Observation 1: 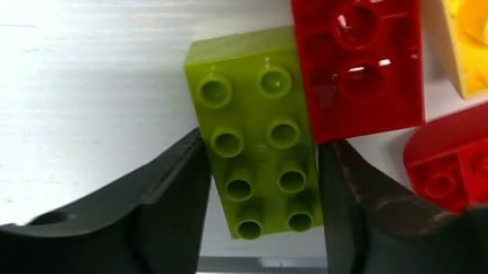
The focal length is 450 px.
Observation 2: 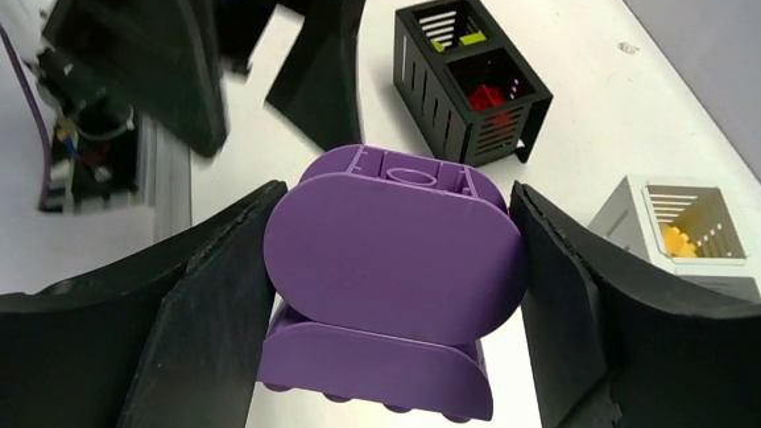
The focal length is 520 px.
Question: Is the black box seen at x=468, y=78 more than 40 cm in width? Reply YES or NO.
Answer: NO

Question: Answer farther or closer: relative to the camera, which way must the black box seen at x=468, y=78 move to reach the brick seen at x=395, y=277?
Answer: closer

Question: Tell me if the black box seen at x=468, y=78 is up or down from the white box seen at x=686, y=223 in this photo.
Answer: up

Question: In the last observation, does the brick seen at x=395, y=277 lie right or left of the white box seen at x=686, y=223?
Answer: left

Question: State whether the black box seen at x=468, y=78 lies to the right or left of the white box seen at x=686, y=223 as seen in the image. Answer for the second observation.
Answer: left

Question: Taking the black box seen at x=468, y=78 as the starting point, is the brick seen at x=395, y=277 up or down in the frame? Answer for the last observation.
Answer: down

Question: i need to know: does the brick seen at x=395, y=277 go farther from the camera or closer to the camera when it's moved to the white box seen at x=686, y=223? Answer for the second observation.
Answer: farther

